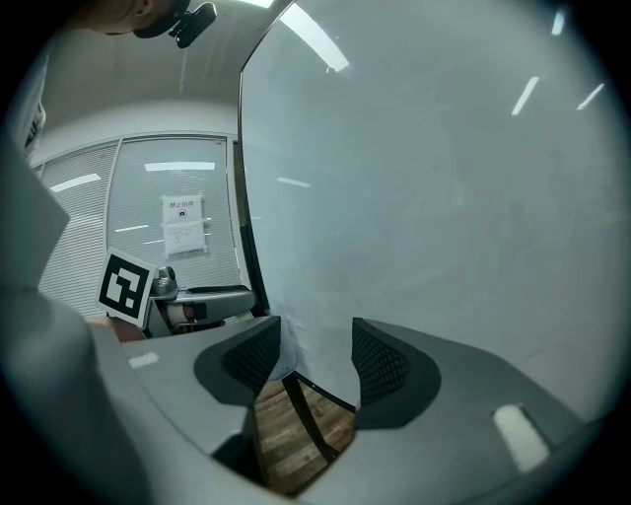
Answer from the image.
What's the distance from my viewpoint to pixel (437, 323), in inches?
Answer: around 3.3 in
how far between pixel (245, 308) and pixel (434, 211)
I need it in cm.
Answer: around 20.9 cm
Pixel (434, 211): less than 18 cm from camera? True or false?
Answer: true
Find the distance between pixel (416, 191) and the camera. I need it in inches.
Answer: around 3.3 in
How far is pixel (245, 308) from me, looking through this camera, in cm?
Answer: around 16.9 cm
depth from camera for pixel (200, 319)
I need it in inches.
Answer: around 5.3 in
